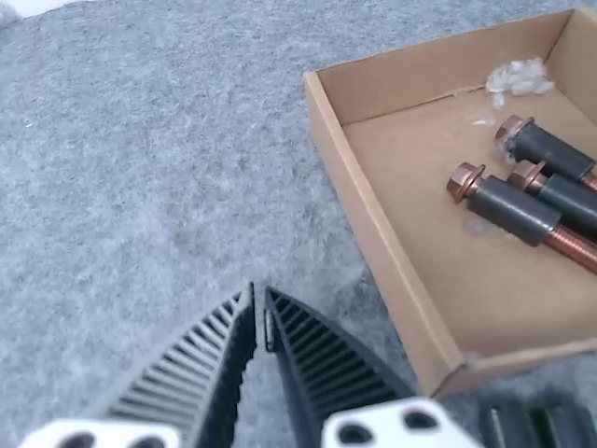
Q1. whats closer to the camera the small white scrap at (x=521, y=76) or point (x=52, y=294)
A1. That would be point (x=52, y=294).

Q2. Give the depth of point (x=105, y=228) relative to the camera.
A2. It's about 21.7 cm away.

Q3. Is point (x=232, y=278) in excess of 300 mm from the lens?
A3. Nope.

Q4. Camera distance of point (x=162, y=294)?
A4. I'd say 19.2 cm.

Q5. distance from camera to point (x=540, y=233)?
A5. Estimated at 17.5 cm.

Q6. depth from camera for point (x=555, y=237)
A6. Close to 17.6 cm.

